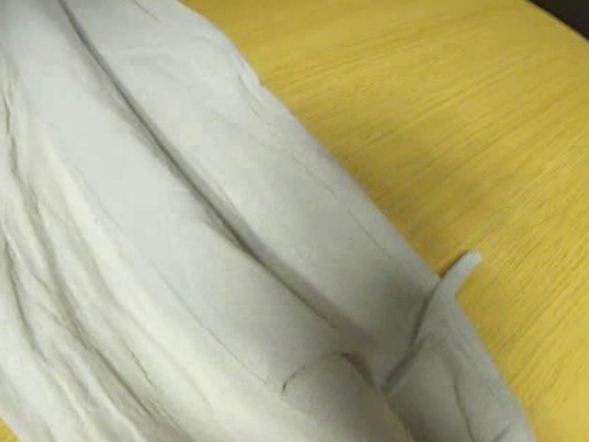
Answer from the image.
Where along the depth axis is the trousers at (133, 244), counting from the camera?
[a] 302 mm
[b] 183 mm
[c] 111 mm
b
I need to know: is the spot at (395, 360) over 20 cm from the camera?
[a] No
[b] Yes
a
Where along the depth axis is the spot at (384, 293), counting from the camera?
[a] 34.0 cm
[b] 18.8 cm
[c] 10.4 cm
b
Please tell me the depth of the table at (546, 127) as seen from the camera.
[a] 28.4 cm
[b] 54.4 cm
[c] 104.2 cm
a
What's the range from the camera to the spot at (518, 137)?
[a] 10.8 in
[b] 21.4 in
a
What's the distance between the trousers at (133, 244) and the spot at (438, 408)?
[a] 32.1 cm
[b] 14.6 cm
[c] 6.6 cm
b
